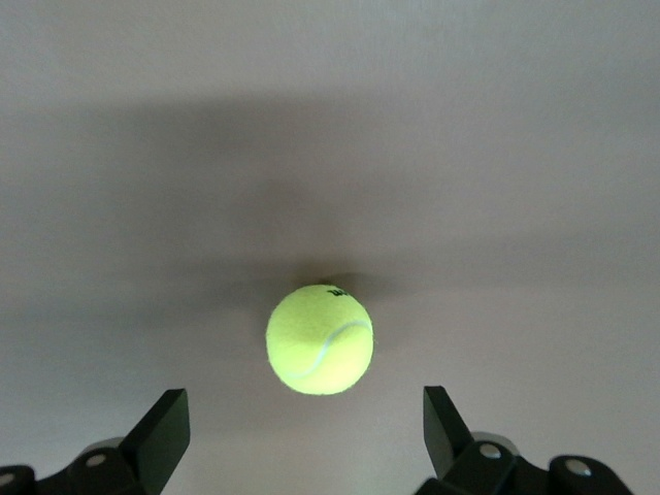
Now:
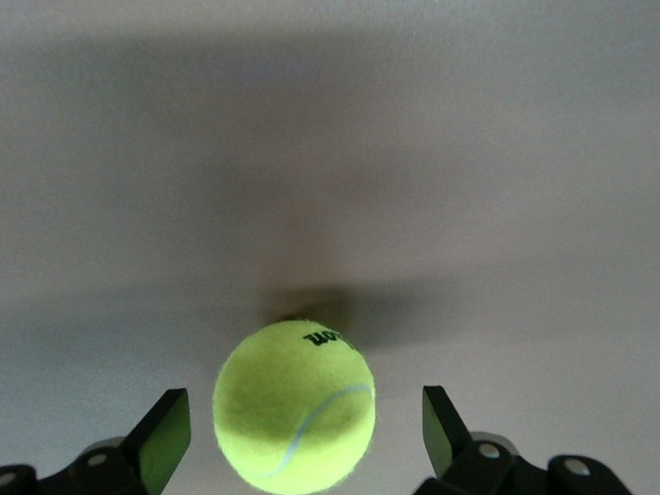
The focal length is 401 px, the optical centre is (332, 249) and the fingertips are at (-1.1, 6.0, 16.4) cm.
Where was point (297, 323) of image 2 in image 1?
[320, 285]
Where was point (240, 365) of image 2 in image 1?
[285, 307]
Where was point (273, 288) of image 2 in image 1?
[299, 262]
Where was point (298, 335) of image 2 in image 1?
[323, 290]
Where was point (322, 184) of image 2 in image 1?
[336, 193]
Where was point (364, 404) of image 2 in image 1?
[365, 333]
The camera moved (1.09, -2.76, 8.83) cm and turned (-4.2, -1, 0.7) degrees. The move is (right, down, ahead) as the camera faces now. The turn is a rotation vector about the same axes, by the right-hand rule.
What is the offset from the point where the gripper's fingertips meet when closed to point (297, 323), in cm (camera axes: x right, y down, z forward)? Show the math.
Match in image 1: (320, 285)
Lens distortion: small
With the camera's turn undone = (320, 285) rotated by (4.2, 1, -0.7) degrees = (327, 256)
Parallax in y = 256 - 323 = -67 px
Pixels from centre = 256 - 249 = 7 px
Depth = (focal length · move down - pixels from centre · move ahead) / parallax = (401 · (-2.76) - 7 · 8.83) / (-67) = (-1106.76 - 61.81) / (-67) = -1168.57 / (-67) = 17.4 cm
Right of the camera = (x - centre x) · depth / focal length = (297 - 332) · 17.4 / 401 = -1.5 cm
Down from the camera = (y - centre y) · depth / focal length = (323 - 249) · 17.4 / 401 = 3.2 cm
Offset = (right, down, depth) - fingertips = (-1.5, 3.2, 17.4) - (-1.1, 6.0, 16.4) = (-0.4, -2.8, 1.0) cm
Between the fingers? no
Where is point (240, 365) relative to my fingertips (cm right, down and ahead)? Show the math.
Match in image 1: (285, 307)
Lens distortion: small
With the camera's turn undone = (285, 307) rotated by (4.2, 1, -0.7) degrees = (293, 278)
Parallax in y = 278 - 365 = -87 px
Pixels from centre = 278 - 249 = 29 px
Depth = (focal length · move down - pixels from centre · move ahead) / parallax = (401 · (-2.76) - 29 · 8.83) / (-87) = (-1106.76 - 256.07) / (-87) = -1362.83 / (-87) = 15.7 cm
Right of the camera = (x - centre x) · depth / focal length = (240 - 332) · 15.7 / 401 = -3.6 cm
Down from the camera = (y - centre y) · depth / focal length = (365 - 249) · 15.7 / 401 = 4.5 cm
Offset = (right, down, depth) - fingertips = (-3.6, 4.5, 15.7) - (-1.1, 6.0, 16.4) = (-2.5, -1.5, -0.7) cm
Between the fingers? maybe
